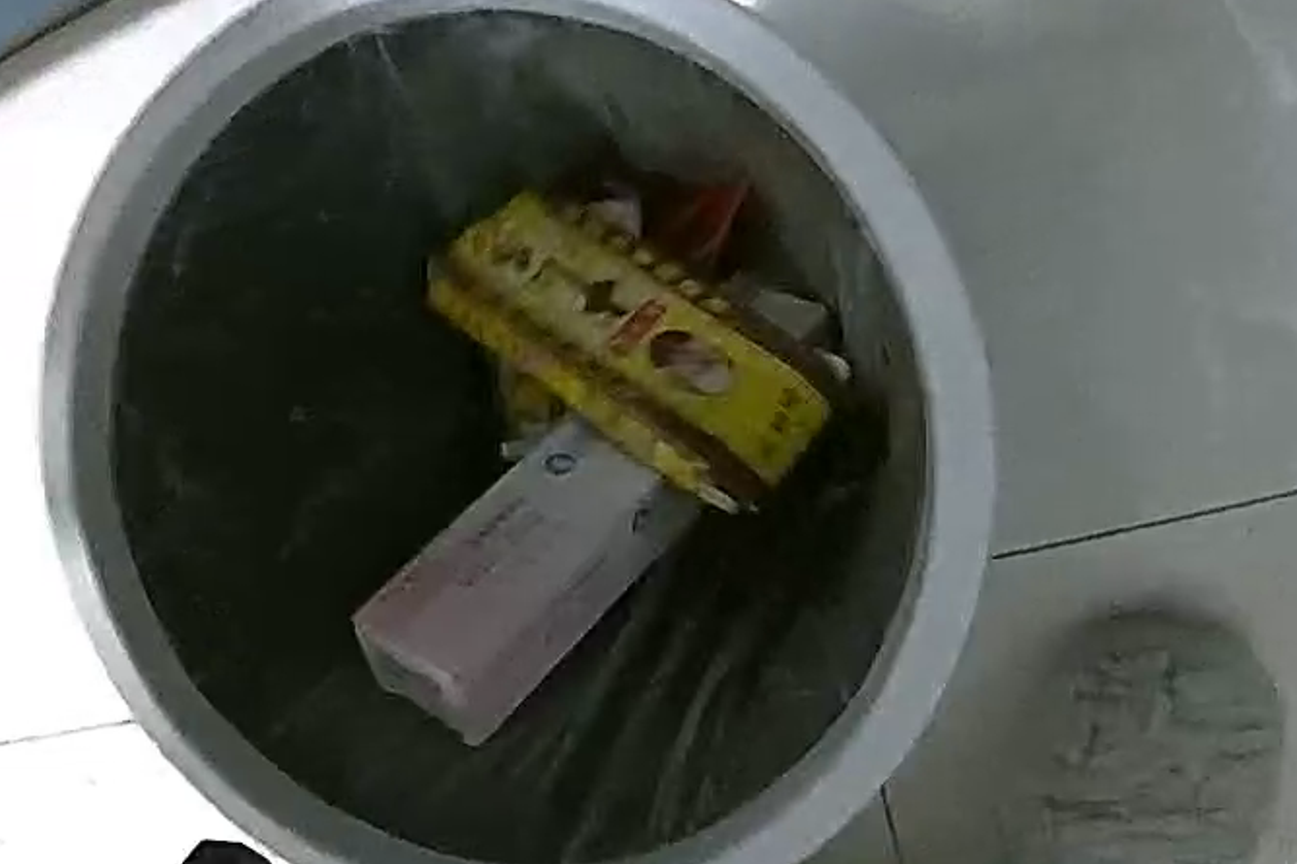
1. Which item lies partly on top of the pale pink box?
A yellow package lies partly on top of the pale pink box.
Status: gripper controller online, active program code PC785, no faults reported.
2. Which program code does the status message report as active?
The active program code is PC785.
3. How much does the pink-white box at pixel 517,583 measure along its longest side?
10.5 cm
4. 10 cm: is the pink-white box at pixel 517,583 wider than that?
no
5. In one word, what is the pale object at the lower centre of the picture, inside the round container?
Box
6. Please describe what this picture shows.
The picture shows a view down into a round container with a pale rim, holding discarded packaging and standing on a light tiled floor.
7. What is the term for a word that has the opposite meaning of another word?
An antonym
